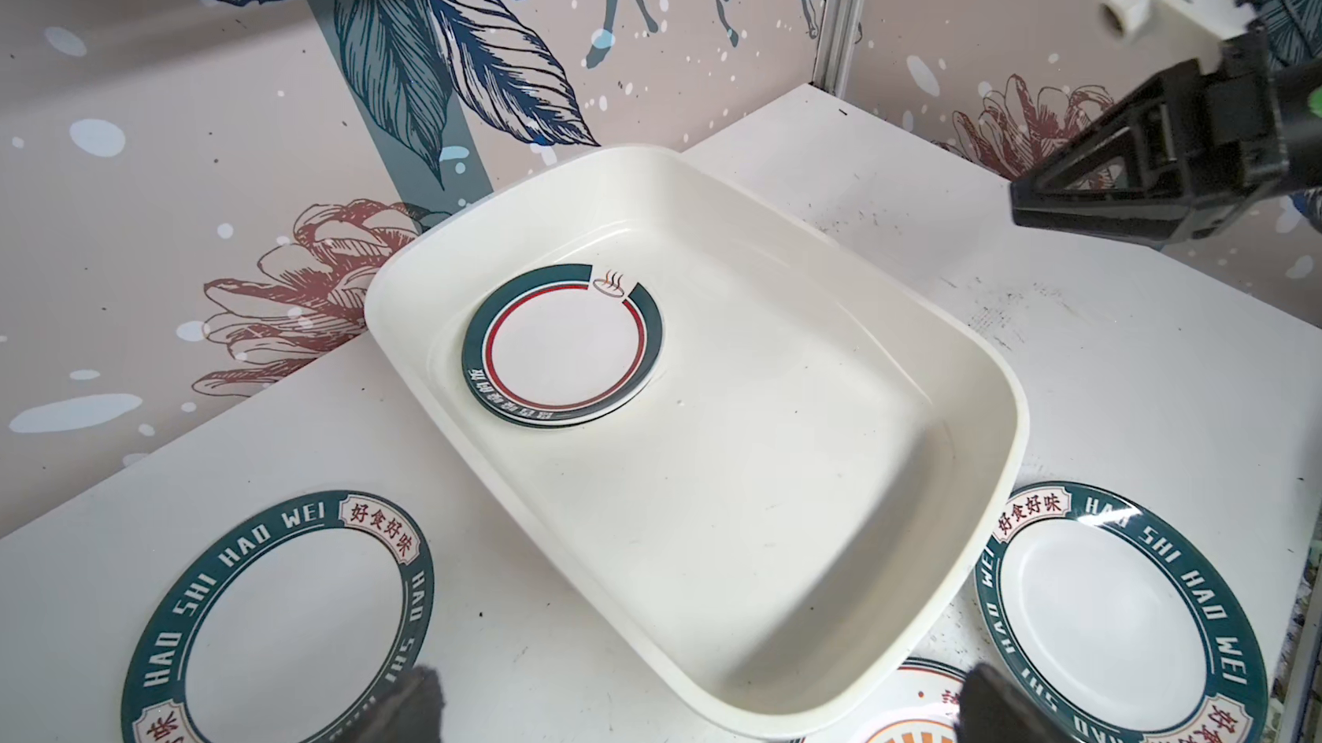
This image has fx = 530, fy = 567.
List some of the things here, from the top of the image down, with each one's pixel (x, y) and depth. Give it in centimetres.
green rimmed white plate: [563, 345]; 49.0 cm
white plastic bin: [814, 457]; 43.8 cm

